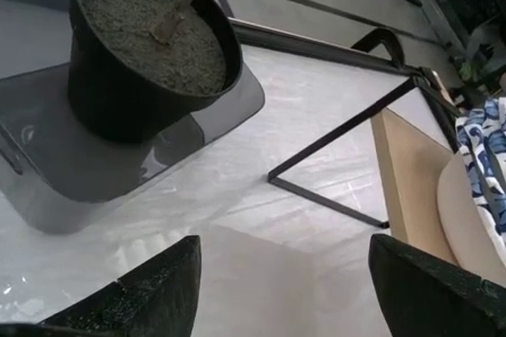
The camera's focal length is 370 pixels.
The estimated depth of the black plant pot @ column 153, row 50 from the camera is 248 mm.
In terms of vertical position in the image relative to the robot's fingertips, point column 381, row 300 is further down.
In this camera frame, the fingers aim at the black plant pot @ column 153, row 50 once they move up.
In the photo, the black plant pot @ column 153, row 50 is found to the left of the gripper.
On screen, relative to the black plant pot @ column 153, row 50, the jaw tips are lower.
